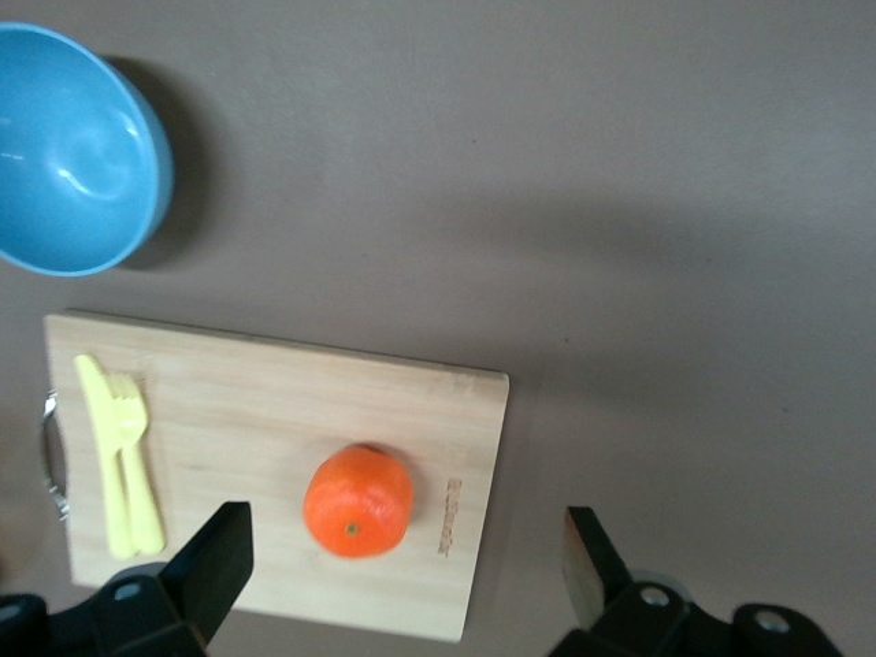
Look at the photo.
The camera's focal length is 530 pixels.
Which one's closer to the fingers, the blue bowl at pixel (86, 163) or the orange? The orange
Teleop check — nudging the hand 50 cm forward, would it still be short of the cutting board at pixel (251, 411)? No
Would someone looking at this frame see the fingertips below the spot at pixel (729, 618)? No
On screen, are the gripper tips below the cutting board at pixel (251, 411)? Yes
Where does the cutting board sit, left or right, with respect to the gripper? Left
